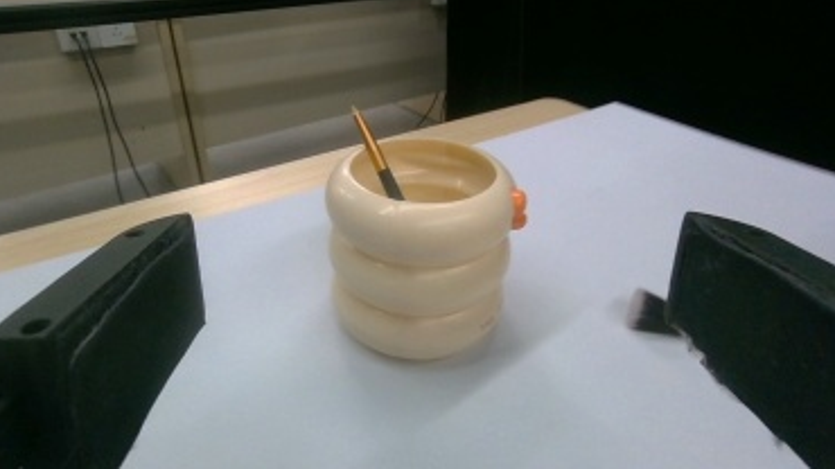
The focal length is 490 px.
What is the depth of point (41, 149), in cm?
122.6
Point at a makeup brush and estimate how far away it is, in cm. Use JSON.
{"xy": [648, 310], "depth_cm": 28.7}
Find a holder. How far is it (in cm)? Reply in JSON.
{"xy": [420, 246], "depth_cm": 22.7}
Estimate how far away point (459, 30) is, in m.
1.405
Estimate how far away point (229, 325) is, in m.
0.293
